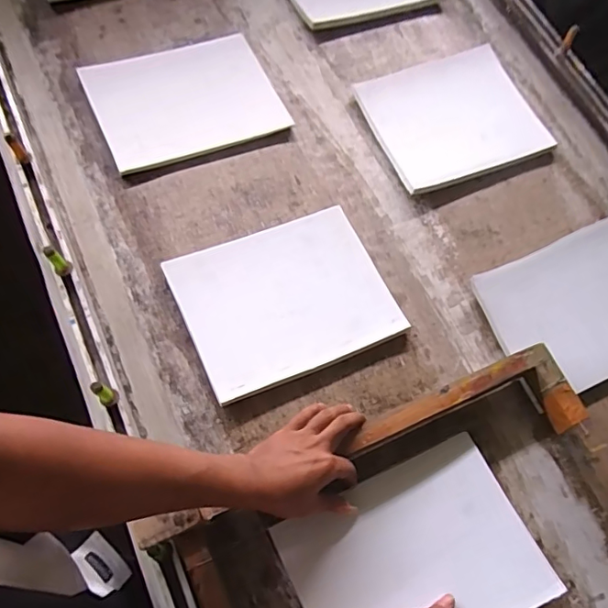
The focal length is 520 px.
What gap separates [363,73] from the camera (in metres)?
0.901

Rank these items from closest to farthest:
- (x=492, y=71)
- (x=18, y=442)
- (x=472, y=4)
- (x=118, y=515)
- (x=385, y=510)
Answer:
1. (x=18, y=442)
2. (x=118, y=515)
3. (x=385, y=510)
4. (x=492, y=71)
5. (x=472, y=4)

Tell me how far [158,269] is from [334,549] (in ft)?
1.415

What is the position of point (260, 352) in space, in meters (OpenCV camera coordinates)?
(-0.054, 0.065, 0.672)

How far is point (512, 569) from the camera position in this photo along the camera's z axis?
53.4 cm

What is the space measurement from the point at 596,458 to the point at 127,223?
2.261 ft

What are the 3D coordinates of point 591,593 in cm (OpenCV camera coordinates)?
(34.0, 34.2, 54.7)

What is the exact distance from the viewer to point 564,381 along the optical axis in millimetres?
615

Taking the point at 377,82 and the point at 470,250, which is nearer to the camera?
the point at 470,250

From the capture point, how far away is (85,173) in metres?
0.787

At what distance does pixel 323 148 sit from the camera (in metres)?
0.830

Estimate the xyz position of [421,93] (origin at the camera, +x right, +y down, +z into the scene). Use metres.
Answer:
(0.193, -0.336, 0.870)

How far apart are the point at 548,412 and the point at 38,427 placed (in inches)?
21.99

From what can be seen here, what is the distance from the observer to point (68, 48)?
895mm

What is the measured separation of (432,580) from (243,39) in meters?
0.838

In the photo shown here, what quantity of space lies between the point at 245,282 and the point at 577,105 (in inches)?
25.61

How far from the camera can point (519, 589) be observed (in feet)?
1.709

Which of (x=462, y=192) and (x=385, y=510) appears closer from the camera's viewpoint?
(x=385, y=510)

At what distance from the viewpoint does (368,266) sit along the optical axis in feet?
2.411

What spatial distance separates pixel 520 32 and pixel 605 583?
894 millimetres

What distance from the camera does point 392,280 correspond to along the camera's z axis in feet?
2.412

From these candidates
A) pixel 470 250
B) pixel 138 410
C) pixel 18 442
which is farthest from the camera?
pixel 470 250

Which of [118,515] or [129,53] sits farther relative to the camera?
[129,53]
